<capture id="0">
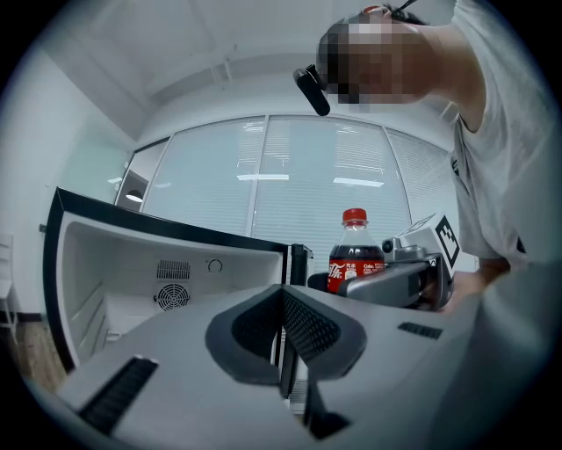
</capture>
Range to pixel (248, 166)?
Around 869 mm

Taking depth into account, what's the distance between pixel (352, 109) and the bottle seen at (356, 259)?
Around 1543 mm

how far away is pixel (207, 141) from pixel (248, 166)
Around 554 mm

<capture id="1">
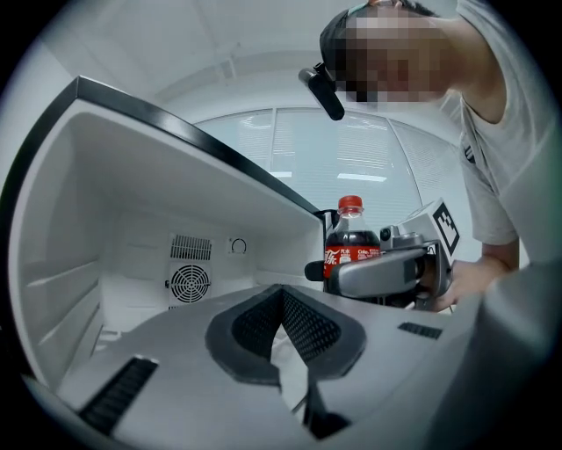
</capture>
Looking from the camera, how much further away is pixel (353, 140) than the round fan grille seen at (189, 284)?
Around 603 mm

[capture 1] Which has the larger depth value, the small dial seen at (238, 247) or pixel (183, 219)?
The small dial seen at (238, 247)

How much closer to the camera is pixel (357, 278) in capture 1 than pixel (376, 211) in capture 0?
660 mm

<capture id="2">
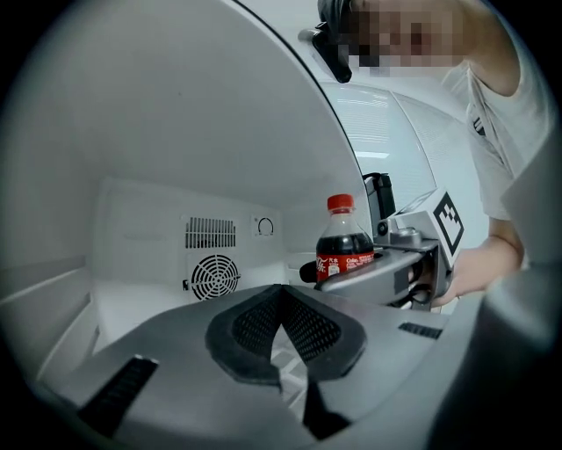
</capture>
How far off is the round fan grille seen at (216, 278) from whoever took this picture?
Around 184 mm

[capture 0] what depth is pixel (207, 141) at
Around 977 mm

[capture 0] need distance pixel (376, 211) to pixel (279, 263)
Around 763 mm

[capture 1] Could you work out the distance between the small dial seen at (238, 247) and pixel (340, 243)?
Around 279 mm

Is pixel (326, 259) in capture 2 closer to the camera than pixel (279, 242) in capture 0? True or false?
True

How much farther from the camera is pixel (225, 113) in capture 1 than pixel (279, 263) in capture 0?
688 mm

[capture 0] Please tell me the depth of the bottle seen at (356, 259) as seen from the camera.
Around 113 mm

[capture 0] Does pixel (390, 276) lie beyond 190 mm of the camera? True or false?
False

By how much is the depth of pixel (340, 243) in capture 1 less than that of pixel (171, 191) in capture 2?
33 mm

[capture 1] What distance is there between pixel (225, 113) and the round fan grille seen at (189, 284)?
Around 1457 mm

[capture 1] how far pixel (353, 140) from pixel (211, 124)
Around 1271 mm

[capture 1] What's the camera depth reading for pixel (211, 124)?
Around 1005 mm

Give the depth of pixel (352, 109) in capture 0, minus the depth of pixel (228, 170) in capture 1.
835 mm

